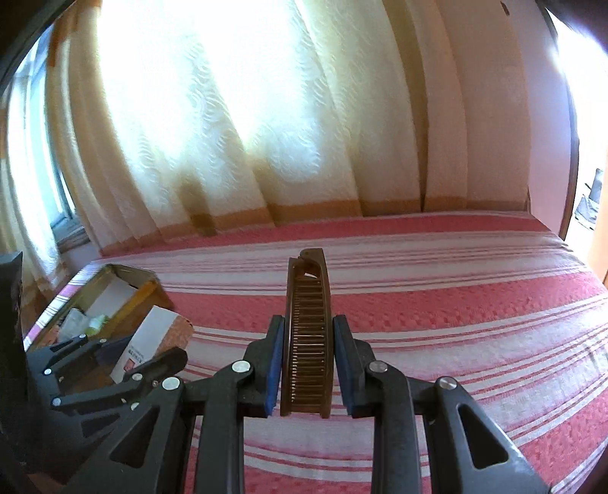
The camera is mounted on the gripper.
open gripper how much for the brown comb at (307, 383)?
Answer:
Approx. 2.3 cm
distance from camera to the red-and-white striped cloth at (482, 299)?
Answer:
Approx. 18.5 cm
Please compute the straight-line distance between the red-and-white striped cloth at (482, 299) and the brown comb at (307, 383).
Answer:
Approx. 19.8 cm
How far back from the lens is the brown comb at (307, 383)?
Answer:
Approx. 9.9 cm
